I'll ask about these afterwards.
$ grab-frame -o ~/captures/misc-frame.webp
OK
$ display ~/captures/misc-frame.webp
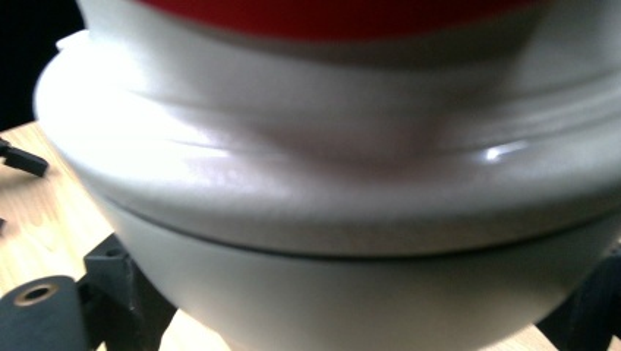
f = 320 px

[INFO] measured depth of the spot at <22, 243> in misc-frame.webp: 299 mm.
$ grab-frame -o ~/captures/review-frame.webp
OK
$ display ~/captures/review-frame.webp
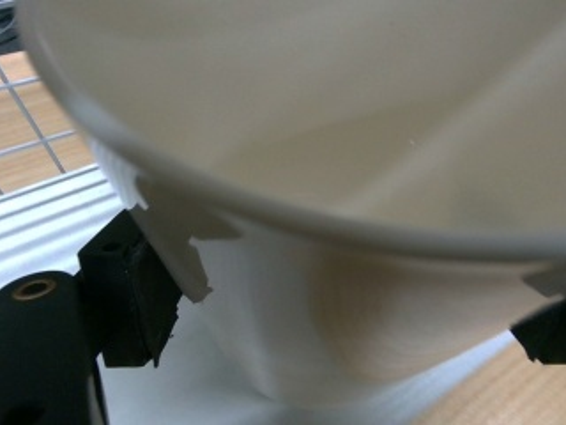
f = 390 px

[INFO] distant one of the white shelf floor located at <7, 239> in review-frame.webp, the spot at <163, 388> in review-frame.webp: The white shelf floor located at <7, 239> in review-frame.webp.
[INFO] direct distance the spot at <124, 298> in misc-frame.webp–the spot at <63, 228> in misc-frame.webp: 308 mm.
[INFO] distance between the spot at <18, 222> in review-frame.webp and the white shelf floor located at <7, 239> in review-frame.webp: 9 mm.
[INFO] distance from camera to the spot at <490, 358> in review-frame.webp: 140 mm.
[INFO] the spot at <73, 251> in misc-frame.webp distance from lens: 289 mm.
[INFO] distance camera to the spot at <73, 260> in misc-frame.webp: 281 mm.
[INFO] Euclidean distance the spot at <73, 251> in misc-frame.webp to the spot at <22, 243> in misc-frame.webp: 57 mm.
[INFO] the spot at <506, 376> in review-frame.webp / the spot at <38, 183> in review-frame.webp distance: 212 mm.
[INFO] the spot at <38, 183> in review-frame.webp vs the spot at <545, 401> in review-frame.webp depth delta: 48 mm.
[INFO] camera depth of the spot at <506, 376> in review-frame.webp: 137 mm.
